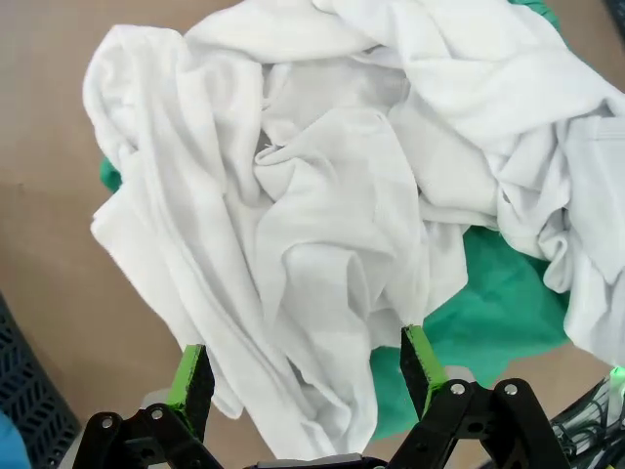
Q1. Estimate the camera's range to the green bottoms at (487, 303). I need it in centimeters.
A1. Approximately 18.0 cm.

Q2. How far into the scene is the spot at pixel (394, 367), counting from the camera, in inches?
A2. 7.4 in from the camera.

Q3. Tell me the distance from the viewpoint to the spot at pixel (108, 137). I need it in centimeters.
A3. Its depth is about 17.2 cm.

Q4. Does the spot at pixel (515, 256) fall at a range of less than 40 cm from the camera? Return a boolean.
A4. True

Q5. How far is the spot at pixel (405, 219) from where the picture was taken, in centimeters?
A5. 15.6 cm.

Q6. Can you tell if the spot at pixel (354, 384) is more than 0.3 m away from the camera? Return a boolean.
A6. False

